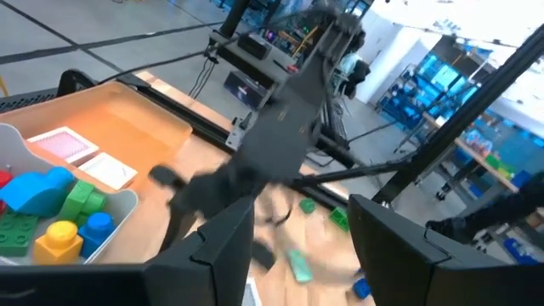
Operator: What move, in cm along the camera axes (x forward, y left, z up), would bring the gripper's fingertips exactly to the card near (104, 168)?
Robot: (32.3, 27.8, -0.1)
